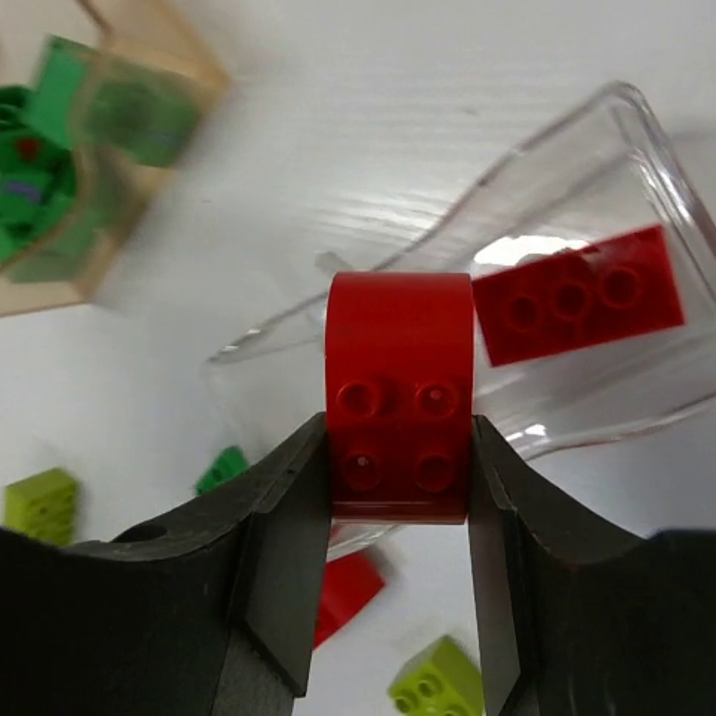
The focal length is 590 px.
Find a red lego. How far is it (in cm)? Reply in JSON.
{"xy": [399, 391], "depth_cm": 12.6}
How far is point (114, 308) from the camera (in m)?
0.309
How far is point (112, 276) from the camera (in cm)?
30.6
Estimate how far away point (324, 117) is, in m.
0.238
